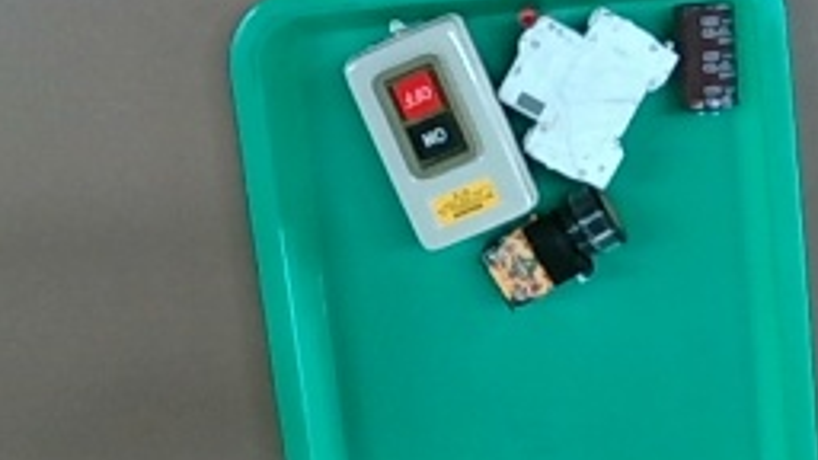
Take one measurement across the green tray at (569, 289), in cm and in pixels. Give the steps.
Physical span ≈ 26.7 cm
Opposite edges: (267, 321), (808, 265)
Span in the image = √((808 − 267)² + (321 − 265)²) = 544 px
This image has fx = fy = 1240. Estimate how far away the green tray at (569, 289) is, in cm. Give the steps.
Depth = focal length × physical span / span in the image = 1240 × 26.7 / 544 = 60.9 cm
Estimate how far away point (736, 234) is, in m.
0.628
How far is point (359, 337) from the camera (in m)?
0.635
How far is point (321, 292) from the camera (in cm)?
62.4
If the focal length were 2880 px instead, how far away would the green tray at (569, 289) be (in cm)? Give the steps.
Depth = focal length × physical span / span in the image = 2880 × 26.7 / 544 = 141.4 cm
